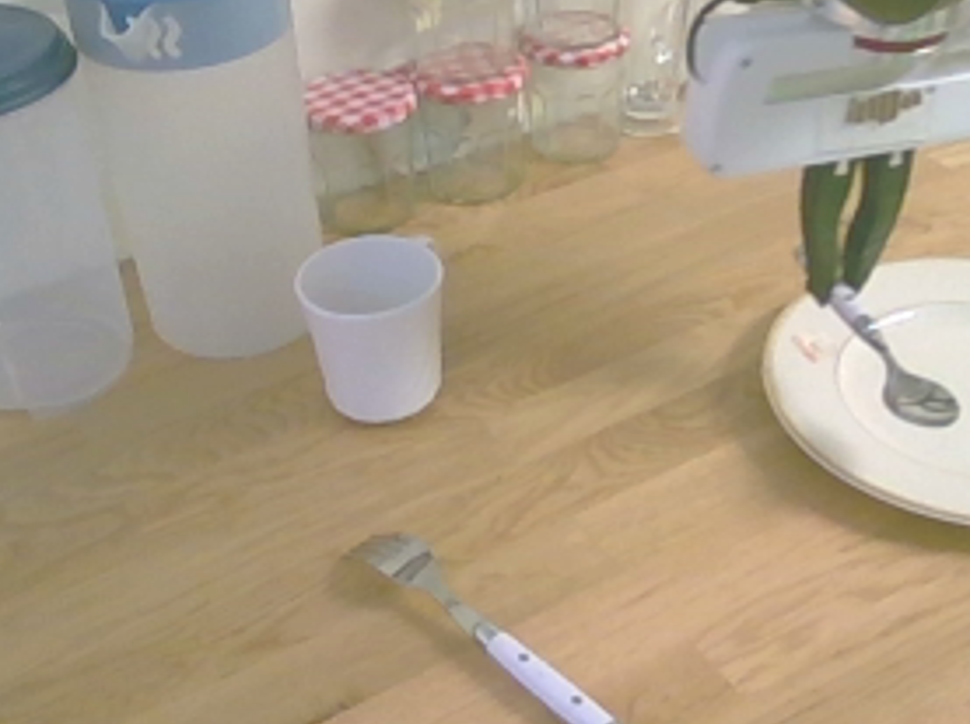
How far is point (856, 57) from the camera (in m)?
0.675
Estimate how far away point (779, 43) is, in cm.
65.5
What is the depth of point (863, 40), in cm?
66.7
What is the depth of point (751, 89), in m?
0.665
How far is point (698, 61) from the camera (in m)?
0.664
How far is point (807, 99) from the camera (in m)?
0.680
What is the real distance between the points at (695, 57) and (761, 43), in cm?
3.3
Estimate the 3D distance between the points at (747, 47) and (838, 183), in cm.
11.0
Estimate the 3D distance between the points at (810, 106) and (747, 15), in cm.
5.8
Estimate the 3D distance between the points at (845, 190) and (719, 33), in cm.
12.4
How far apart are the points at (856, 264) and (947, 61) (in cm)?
12.7
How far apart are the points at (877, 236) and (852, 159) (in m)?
0.057
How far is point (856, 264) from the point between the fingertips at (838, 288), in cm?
2.2
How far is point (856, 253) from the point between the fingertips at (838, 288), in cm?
2.7
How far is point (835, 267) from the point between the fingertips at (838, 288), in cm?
2.8
